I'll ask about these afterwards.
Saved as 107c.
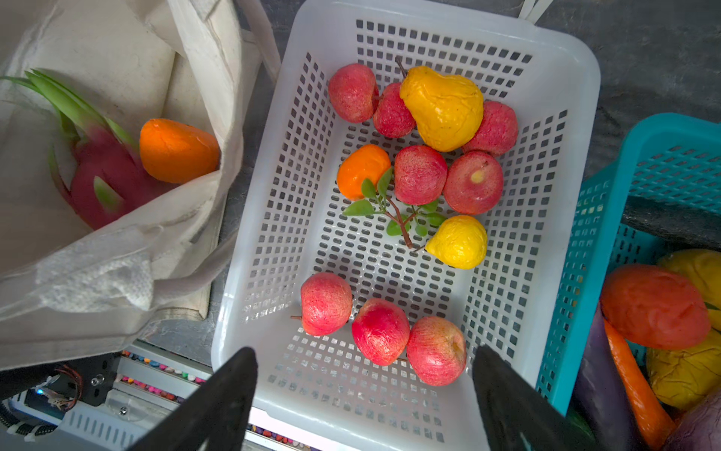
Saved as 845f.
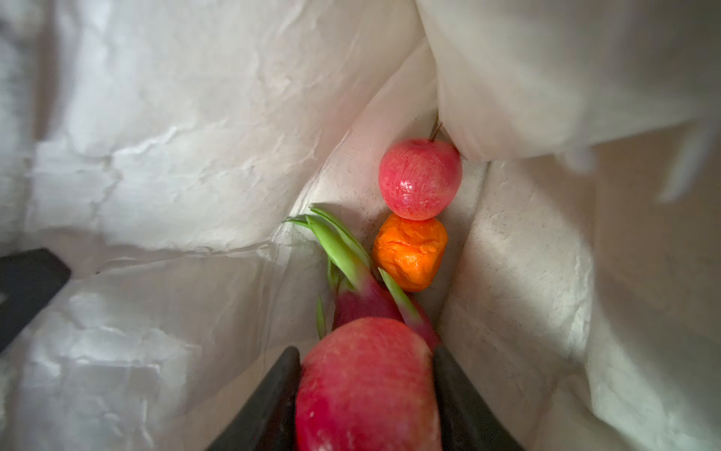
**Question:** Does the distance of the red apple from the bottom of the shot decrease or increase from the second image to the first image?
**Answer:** Decrease

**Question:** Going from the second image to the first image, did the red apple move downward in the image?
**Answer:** Yes

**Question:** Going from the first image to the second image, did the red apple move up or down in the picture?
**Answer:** Up

